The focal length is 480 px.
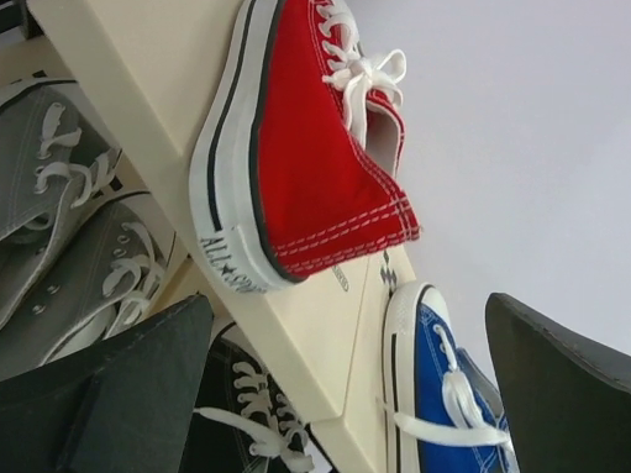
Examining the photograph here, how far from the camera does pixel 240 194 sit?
162mm

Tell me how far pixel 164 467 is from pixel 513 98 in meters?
0.391

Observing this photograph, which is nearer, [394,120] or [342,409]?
[394,120]

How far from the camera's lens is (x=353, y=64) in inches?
9.12

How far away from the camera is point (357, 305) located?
325mm

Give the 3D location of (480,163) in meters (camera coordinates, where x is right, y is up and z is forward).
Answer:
(0.152, 0.067, 0.434)

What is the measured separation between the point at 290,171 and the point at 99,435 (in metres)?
0.102

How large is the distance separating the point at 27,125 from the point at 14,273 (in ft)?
0.355

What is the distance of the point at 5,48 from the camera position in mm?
374

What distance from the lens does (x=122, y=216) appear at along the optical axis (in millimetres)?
373

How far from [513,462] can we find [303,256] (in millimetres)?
246

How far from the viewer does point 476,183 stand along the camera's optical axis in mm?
445

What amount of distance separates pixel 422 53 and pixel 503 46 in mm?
65

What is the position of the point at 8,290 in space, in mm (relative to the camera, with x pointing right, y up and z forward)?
(-164, -29, 265)

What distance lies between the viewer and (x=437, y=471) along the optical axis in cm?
28.5

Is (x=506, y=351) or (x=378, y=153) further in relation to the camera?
(x=378, y=153)

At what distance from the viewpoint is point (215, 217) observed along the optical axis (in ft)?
0.542

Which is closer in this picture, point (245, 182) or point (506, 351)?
point (506, 351)

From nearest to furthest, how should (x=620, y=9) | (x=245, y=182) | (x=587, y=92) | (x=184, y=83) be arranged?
1. (x=245, y=182)
2. (x=184, y=83)
3. (x=620, y=9)
4. (x=587, y=92)

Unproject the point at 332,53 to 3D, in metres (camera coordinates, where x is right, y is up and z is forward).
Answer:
(0.009, 0.092, 0.244)

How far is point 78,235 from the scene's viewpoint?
1.157ft

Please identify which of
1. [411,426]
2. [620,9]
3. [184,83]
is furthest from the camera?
[620,9]

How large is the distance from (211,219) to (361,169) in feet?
0.177
